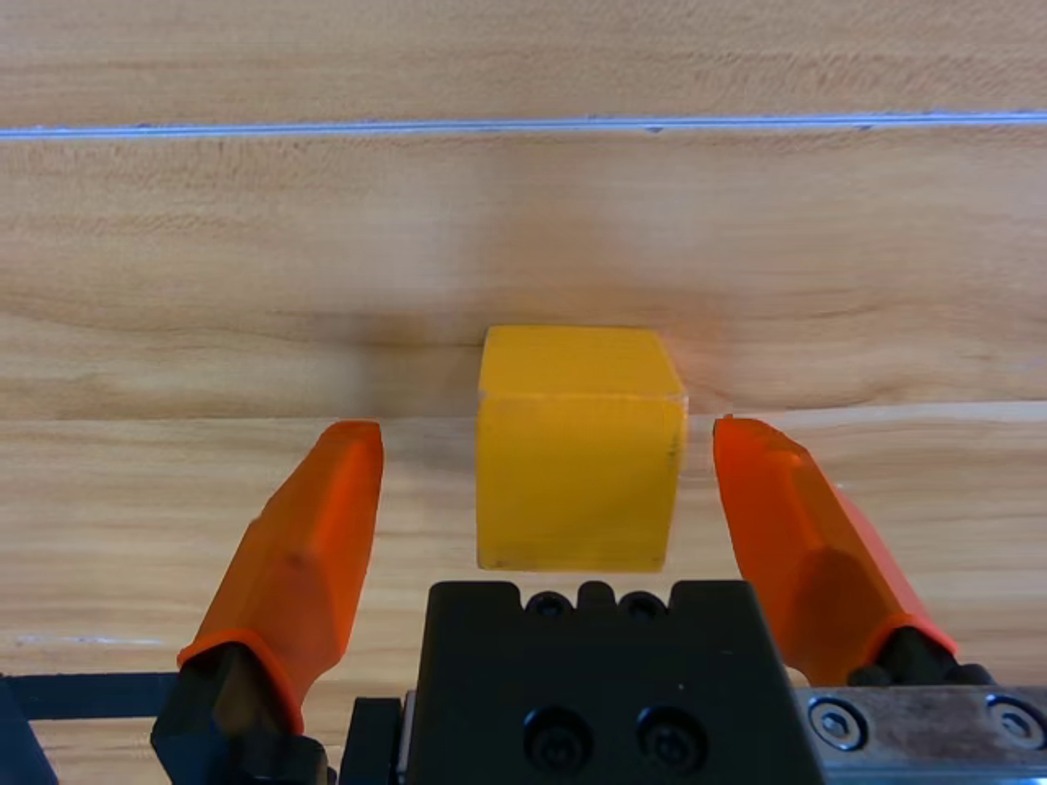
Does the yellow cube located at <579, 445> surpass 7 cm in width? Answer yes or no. no
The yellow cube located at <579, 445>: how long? 5.2 cm
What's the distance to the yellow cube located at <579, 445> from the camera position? 11.6 cm
